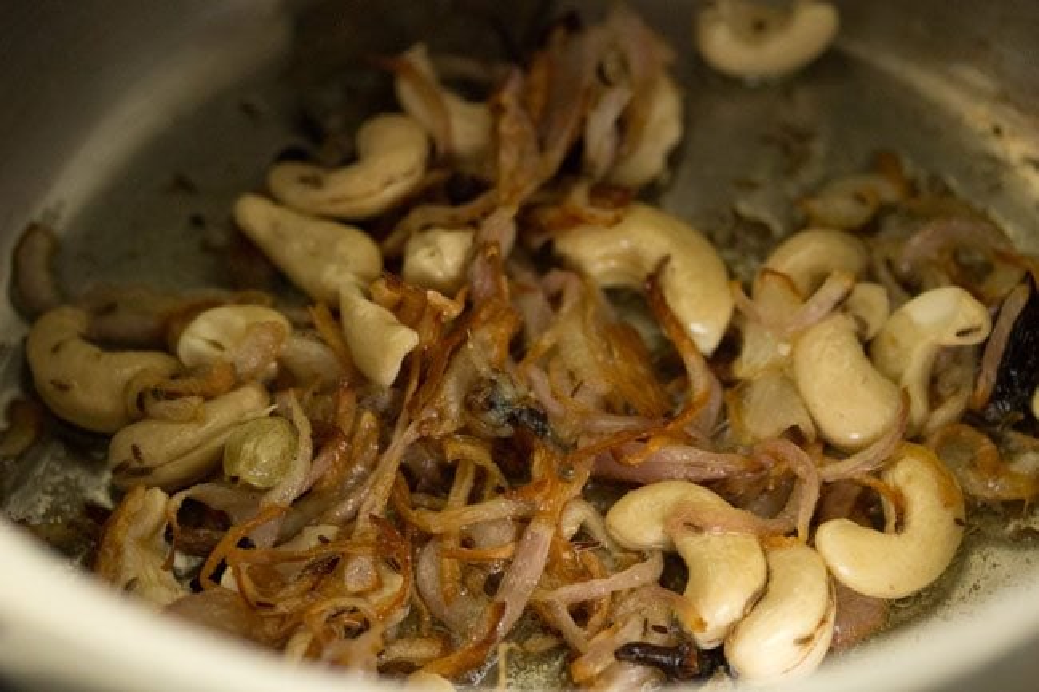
1. How long is it, the cashew nut at (x=644, y=258), in mm? Answer in JSON.
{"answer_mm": 25}
2. What's the range from the camera to the cashew nut at (x=644, y=258), in mm? Answer in JSON.
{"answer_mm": 288}
